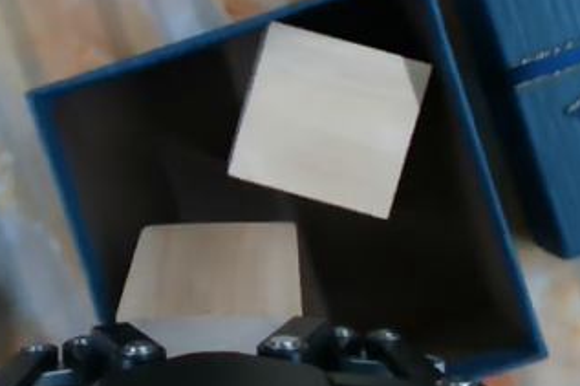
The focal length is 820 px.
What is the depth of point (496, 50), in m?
0.32
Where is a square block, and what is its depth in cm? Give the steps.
Location: (333, 97)
Endpoints: (247, 96), (409, 142)
Apparent size = √((409 - 247)² + (142 - 96)²) = 168 px
Real size ≈ 5.8 cm
Depth = focal length · real size / apparent size = 820 · 5.8 / 168 = 28.3 cm
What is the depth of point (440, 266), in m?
0.35
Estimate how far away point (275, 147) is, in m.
0.29
